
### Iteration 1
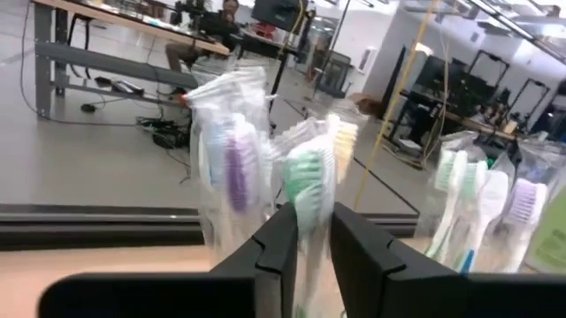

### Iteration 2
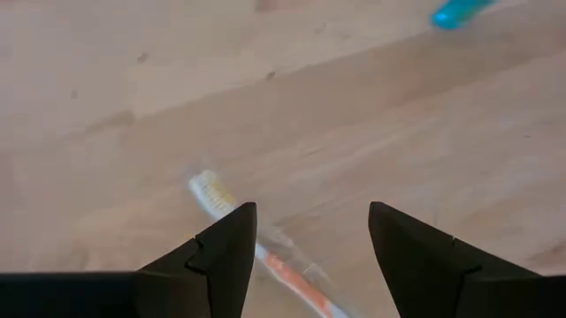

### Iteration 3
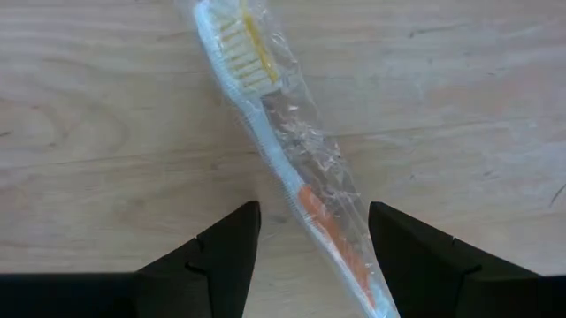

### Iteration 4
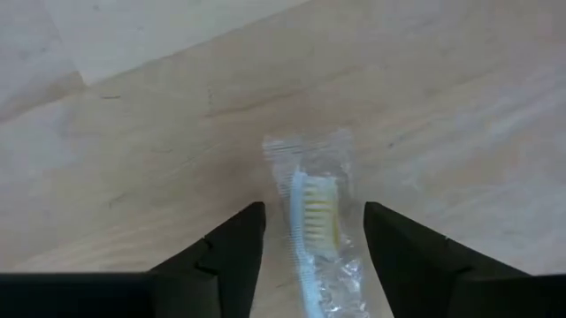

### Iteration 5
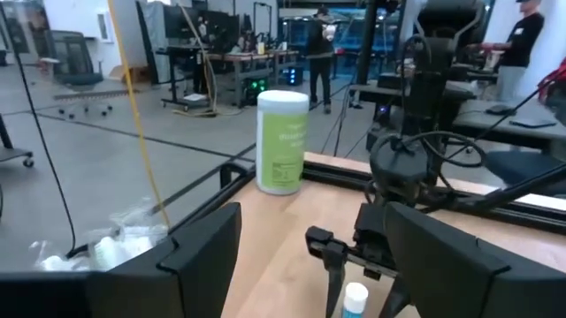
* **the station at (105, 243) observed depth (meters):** 0.2
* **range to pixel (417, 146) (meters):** 0.4
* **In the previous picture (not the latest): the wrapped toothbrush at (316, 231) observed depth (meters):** 0.1
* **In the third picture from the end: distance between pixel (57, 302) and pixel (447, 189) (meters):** 0.1
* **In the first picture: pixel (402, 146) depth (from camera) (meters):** 4.5
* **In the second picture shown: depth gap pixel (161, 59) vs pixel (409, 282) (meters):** 0.1
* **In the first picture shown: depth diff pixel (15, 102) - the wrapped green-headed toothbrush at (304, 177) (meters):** 2.1
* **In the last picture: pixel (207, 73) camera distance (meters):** 4.6
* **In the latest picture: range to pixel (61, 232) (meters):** 1.8
